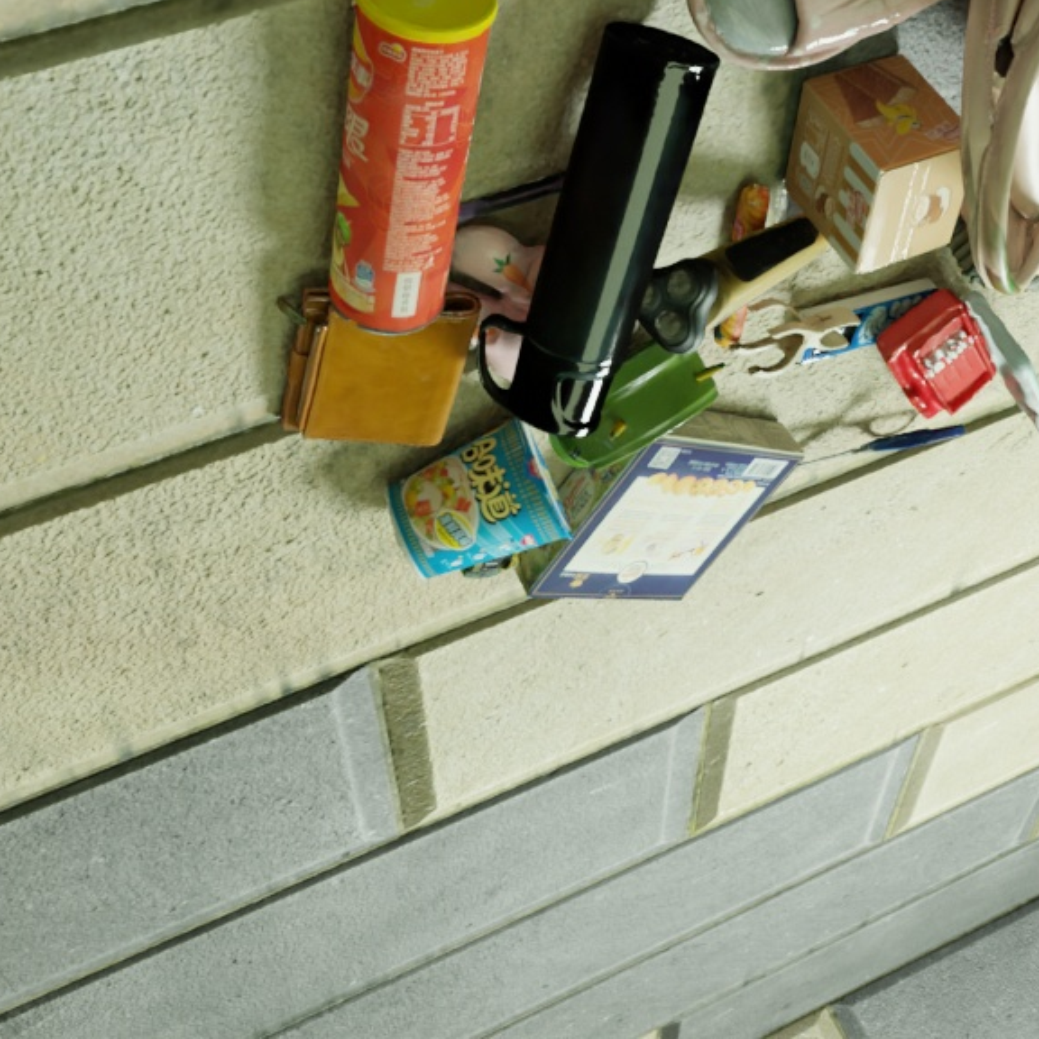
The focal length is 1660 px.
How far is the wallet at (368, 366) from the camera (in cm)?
102.0
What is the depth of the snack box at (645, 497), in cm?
131.2
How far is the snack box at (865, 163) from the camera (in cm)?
107.5
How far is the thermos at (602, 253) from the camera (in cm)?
97.2
